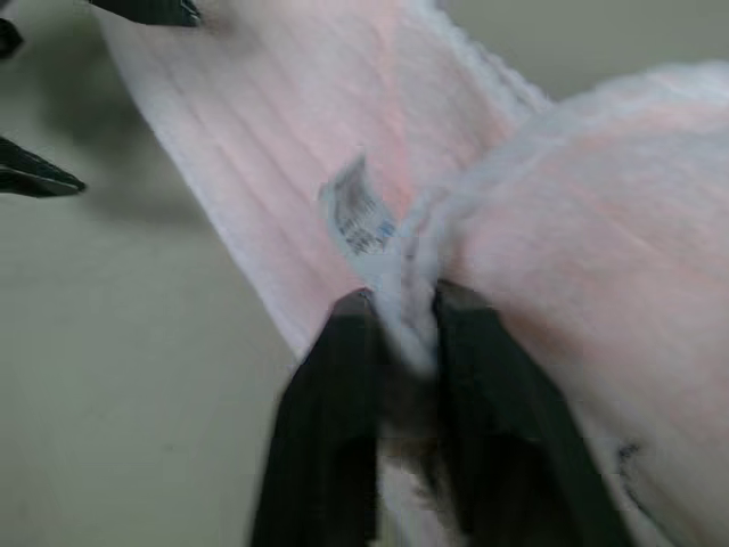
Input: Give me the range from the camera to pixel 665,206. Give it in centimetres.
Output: 8.3 centimetres
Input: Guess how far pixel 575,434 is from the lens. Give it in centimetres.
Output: 6.1 centimetres
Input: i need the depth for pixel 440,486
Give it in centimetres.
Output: 7.8 centimetres
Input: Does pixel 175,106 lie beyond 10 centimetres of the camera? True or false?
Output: true
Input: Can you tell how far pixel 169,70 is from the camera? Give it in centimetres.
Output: 18.4 centimetres
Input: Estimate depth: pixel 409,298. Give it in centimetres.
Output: 7.9 centimetres
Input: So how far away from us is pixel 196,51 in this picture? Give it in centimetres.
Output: 18.4 centimetres
